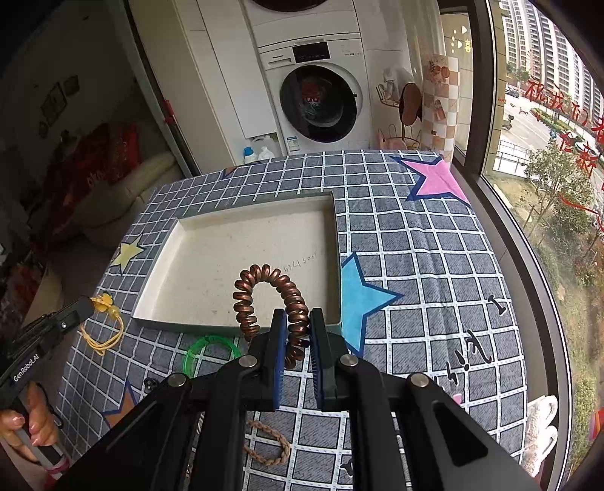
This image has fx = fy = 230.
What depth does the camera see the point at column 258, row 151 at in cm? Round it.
142 cm from the camera.
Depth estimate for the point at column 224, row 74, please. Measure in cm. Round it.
It's roughly 105 cm from the lens.
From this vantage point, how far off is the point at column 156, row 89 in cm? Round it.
Somewhere near 85 cm.
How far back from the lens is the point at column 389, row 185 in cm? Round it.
The depth is 37 cm.
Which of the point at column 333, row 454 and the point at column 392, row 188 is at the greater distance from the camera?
The point at column 392, row 188 is further.
